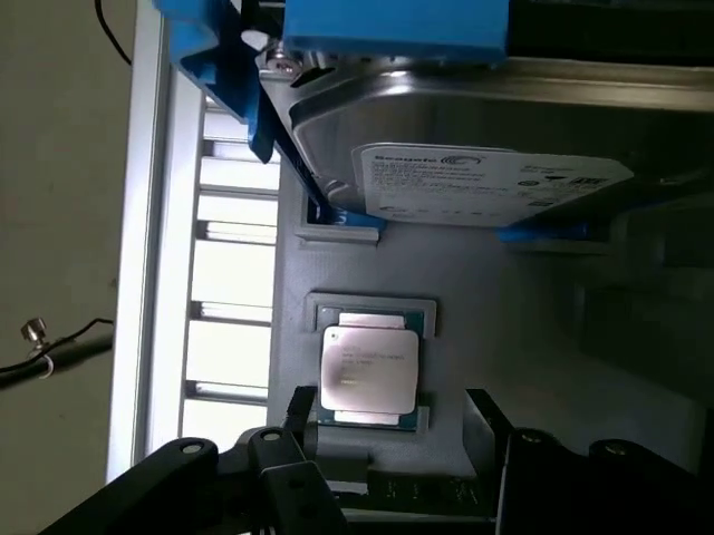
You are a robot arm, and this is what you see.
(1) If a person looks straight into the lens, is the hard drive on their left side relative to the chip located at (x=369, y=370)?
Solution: yes
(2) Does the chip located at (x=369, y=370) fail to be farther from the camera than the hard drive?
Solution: no
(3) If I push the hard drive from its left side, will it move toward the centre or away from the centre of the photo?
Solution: away from the centre
